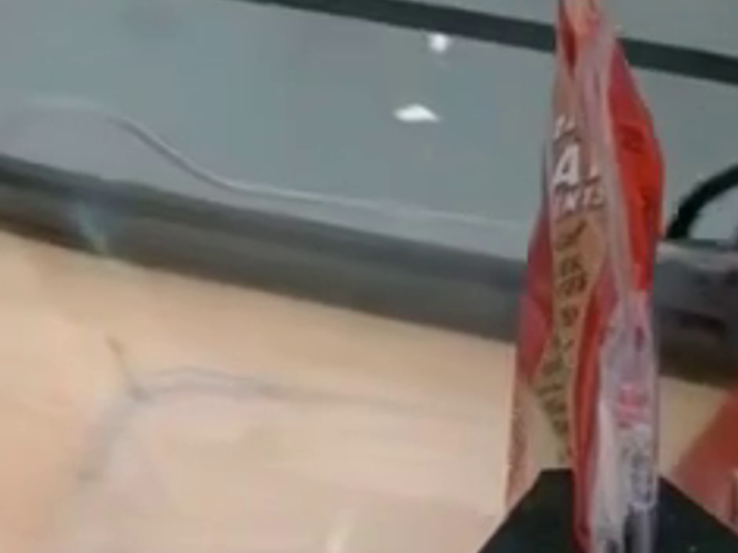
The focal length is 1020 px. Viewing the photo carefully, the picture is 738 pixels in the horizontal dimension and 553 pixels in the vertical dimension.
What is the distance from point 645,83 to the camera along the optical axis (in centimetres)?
159.5

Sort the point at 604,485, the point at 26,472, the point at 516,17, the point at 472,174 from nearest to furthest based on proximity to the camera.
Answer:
the point at 604,485
the point at 26,472
the point at 472,174
the point at 516,17

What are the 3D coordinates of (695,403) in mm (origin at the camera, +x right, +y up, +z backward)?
(102, -40, -308)

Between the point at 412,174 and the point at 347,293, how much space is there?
1.188 metres

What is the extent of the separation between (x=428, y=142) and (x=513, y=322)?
4.075 ft

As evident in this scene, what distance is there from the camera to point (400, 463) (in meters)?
0.305

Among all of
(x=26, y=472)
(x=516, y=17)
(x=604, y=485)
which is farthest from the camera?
(x=516, y=17)

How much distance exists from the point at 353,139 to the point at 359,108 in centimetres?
6.8

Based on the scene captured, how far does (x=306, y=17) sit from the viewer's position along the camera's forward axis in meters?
1.735

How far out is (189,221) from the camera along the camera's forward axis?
0.348 m

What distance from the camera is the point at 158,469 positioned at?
309mm

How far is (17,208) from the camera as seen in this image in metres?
0.364

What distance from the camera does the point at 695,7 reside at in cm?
169.6

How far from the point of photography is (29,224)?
0.365 meters

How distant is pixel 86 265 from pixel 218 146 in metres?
1.233

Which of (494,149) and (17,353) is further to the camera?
(494,149)

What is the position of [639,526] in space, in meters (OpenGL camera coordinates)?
(0.023, -0.021, -0.083)

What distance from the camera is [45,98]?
1650 millimetres

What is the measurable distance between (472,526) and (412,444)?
0.105 ft

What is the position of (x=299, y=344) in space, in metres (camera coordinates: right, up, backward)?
(-0.021, -0.022, -0.333)

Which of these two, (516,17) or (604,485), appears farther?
(516,17)

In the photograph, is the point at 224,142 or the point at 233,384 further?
the point at 224,142

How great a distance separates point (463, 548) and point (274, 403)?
7.5 cm
